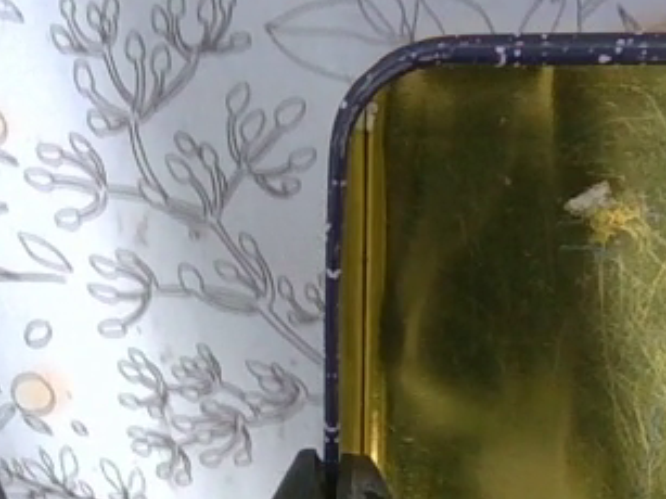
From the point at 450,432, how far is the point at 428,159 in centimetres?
5.3

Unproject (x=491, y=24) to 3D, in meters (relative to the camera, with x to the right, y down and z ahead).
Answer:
(0.028, -0.039, 0.168)

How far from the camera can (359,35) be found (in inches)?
6.73

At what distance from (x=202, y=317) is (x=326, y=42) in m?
0.058

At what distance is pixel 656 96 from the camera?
0.556 feet

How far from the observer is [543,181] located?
0.173 m

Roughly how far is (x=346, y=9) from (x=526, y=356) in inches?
2.83

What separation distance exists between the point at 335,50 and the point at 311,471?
79 millimetres

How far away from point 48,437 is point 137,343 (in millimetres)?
30

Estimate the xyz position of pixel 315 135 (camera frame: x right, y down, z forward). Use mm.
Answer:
(-3, -20, 176)

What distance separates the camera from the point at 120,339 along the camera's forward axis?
18.9 centimetres

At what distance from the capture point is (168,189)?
0.181m

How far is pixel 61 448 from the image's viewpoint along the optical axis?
19.6 centimetres

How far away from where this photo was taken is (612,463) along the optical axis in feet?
0.594

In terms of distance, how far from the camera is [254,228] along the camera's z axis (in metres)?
0.181

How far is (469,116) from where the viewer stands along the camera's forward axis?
0.172 meters

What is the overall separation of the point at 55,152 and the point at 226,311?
0.044m

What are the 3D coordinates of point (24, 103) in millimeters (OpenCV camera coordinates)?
(-58, -27, 180)
